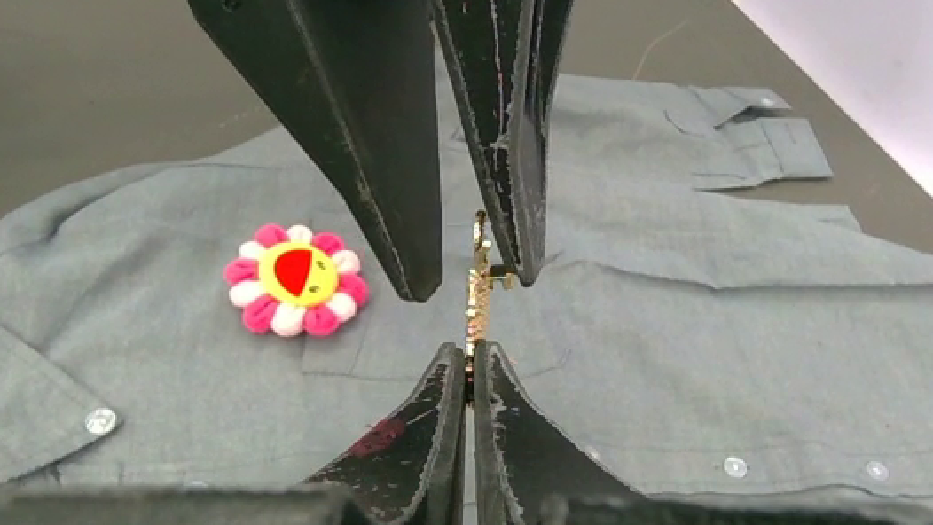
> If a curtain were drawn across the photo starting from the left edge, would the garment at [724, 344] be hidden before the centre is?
no
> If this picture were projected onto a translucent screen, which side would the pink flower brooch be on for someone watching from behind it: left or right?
right
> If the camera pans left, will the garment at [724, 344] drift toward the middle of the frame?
no
